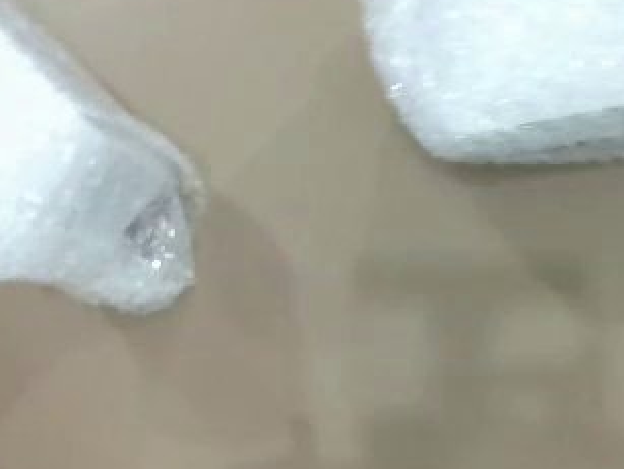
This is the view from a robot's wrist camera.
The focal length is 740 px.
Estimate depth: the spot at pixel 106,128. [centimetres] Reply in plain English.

The z-distance from the camera to the spot at pixel 106,128 is 22.2 cm.

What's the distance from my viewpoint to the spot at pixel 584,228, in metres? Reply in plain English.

The camera sees the spot at pixel 584,228 at a depth of 0.252 m.

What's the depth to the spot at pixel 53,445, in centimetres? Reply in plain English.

The spot at pixel 53,445 sits 28.6 cm from the camera.

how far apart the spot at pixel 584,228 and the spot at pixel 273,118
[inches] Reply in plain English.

The Euclidean distance from the spot at pixel 584,228 to the spot at pixel 273,118 measures 4.9 in.

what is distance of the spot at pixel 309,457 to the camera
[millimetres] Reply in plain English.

In this image, the depth of the spot at pixel 309,457 is roughly 263 mm.

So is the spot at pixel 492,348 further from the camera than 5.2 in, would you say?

Yes.

